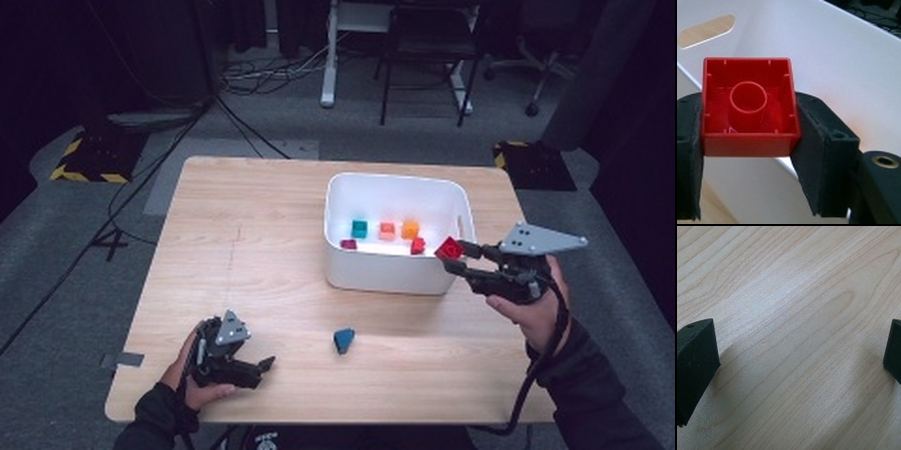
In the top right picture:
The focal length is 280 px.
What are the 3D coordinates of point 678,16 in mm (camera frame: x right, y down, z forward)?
(-110, -97, 266)

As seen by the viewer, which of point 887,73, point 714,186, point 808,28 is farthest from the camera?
point 808,28

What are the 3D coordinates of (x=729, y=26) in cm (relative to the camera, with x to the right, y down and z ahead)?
(-10.8, -15.7, 50.4)

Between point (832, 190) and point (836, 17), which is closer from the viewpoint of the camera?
point (832, 190)

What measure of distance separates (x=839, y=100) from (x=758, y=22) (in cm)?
13.7

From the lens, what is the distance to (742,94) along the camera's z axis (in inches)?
3.80

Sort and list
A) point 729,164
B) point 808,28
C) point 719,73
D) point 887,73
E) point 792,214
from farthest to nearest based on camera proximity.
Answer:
point 808,28 > point 887,73 > point 729,164 > point 792,214 > point 719,73

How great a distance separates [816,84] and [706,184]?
0.575 ft

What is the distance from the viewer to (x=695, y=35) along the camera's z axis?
18.30 inches

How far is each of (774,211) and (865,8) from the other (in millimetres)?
2207

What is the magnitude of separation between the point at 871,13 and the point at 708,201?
2115 mm

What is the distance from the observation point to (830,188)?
80 mm

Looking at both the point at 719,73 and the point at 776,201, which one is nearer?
the point at 719,73

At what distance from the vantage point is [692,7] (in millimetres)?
273

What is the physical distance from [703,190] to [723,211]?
3.0cm

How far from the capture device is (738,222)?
0.867 ft

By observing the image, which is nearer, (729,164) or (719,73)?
(719,73)

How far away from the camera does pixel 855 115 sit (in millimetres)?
340

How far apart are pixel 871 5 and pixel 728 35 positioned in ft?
6.93

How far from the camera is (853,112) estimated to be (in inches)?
13.43

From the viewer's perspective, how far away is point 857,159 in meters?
0.08

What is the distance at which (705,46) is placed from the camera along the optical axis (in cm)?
32.0

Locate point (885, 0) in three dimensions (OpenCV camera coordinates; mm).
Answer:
(673, -798, 2177)
